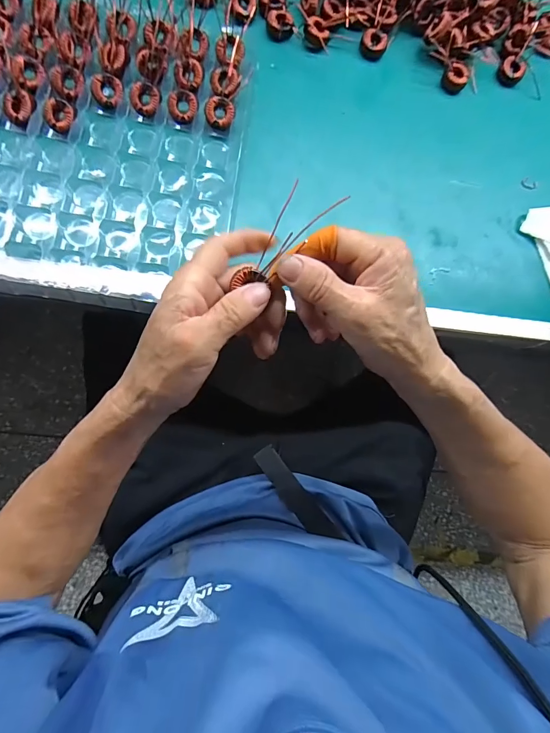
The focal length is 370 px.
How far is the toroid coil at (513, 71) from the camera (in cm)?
41.9
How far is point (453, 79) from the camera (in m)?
0.40
